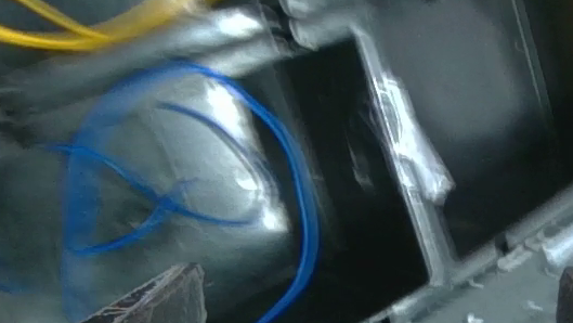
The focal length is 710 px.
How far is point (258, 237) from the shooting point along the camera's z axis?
0.322 m

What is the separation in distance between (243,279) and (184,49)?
130 mm

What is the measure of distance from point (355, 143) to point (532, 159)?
14.4 cm

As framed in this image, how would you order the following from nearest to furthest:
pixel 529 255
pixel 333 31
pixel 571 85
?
1. pixel 333 31
2. pixel 571 85
3. pixel 529 255

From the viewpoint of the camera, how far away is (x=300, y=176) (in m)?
0.325

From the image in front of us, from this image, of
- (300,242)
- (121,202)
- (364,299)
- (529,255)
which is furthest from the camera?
(529,255)

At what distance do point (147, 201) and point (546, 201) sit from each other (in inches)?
6.89

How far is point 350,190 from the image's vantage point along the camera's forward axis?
0.980 feet

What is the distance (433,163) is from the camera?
268 mm

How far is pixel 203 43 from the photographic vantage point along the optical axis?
226 millimetres

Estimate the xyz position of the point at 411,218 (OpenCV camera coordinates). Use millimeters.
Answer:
(48, 22, 264)

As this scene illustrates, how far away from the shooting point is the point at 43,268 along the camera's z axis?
286mm

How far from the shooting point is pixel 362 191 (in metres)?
0.289

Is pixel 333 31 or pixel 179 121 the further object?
pixel 179 121

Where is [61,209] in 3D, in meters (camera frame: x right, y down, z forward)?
(-0.086, 0.019, 0.288)

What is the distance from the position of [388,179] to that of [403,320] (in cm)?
5.4

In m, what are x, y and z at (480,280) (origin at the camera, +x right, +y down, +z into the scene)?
(0.111, 0.068, 0.388)

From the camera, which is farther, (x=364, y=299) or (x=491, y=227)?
(x=491, y=227)

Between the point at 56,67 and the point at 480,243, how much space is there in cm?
17.6

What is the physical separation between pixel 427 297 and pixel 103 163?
0.139 m

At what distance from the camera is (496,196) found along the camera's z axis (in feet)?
1.098

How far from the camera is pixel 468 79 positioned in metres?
0.375
